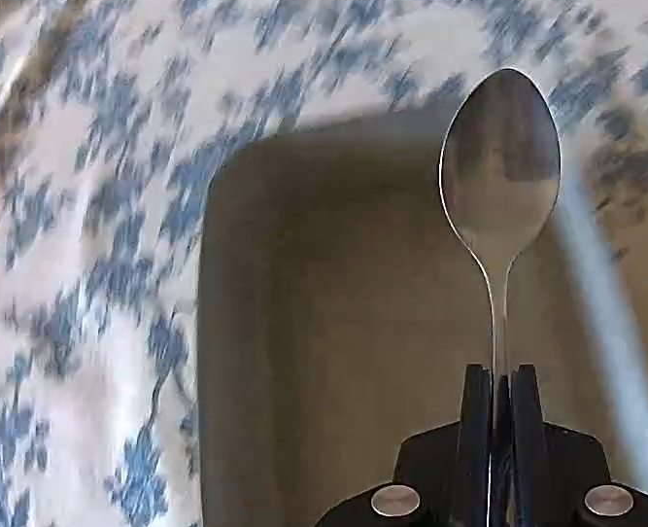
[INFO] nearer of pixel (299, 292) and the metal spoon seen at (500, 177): the metal spoon seen at (500, 177)
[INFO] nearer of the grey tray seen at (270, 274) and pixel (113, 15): the grey tray seen at (270, 274)
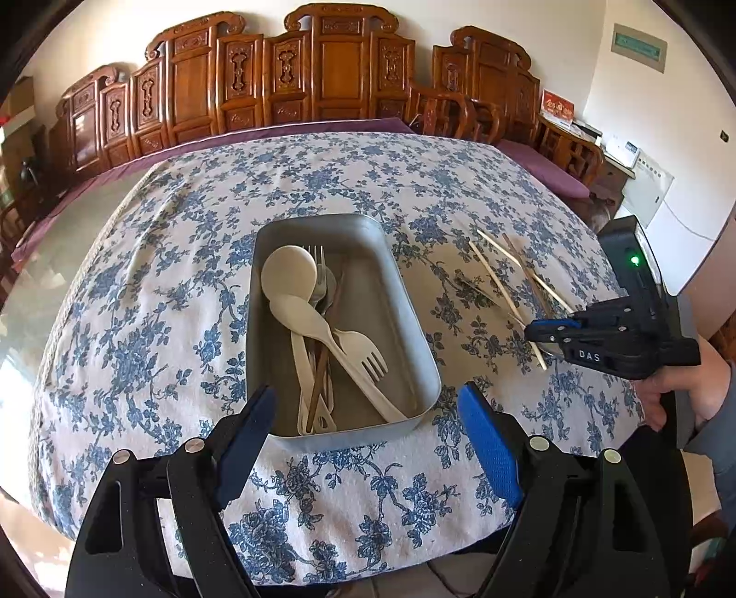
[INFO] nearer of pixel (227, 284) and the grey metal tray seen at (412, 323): the grey metal tray seen at (412, 323)
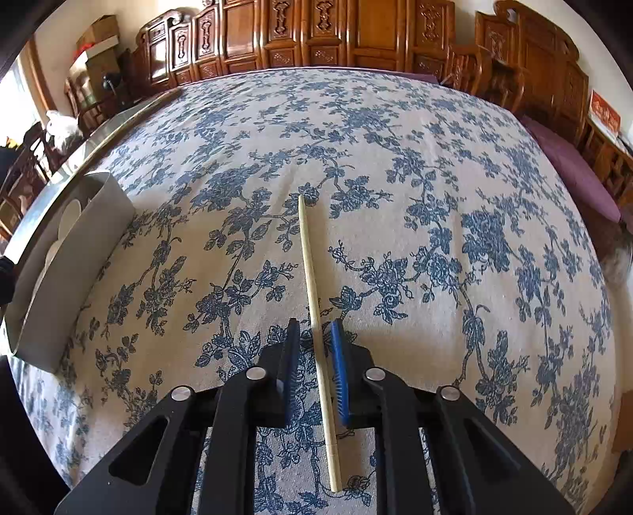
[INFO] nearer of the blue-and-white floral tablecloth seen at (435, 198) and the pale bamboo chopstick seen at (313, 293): the pale bamboo chopstick
